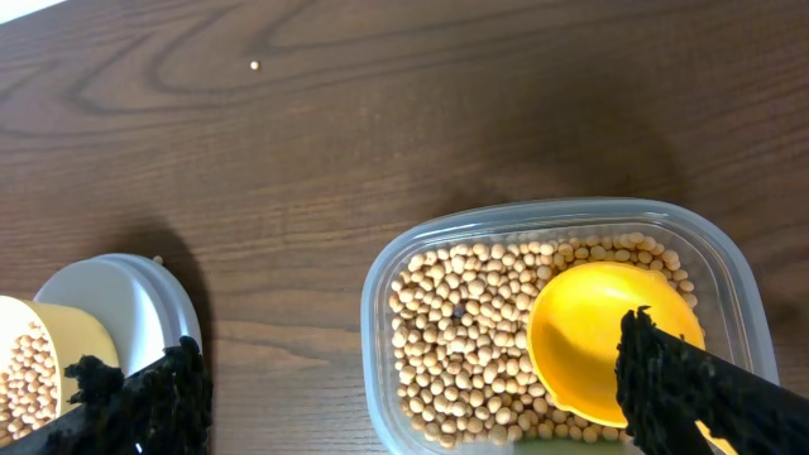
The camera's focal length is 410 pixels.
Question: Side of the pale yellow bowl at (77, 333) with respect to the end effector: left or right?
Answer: Left, judging by the image.

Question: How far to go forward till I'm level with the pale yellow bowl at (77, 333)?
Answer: 12.3 centimetres in the pointing direction.

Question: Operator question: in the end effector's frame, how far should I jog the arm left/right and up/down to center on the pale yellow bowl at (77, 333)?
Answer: It's 19.6 centimetres to the left and 9.0 centimetres down.

